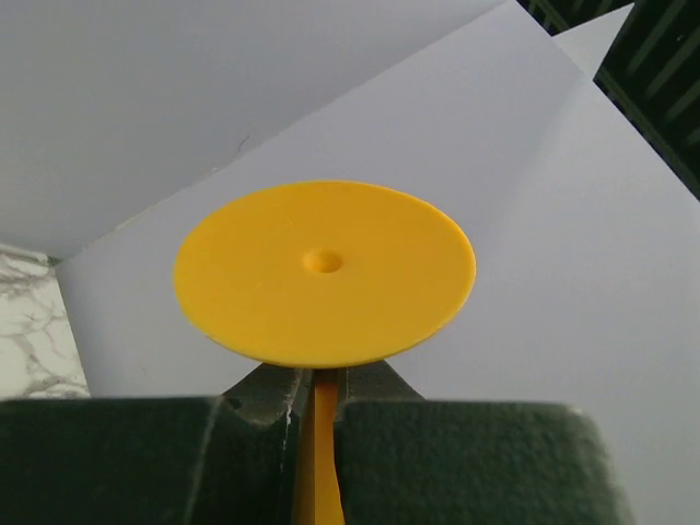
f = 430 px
Taking depth into account, pixel <119, 276> and pixel <237, 18> are 493 mm apart.
Looking at pixel <237, 18> and pixel <511, 128>, what sits nearer the lens is pixel <237, 18>.
Between pixel <459, 108> and pixel <583, 310>, the object deeper in the scene is pixel <459, 108>.
Pixel <119, 276> lies at roughly 771 mm from the camera.
Going straight from pixel <459, 108> to pixel <657, 340> covers 440 mm.
Looking through the camera, pixel <657, 340> is about 556 mm away.
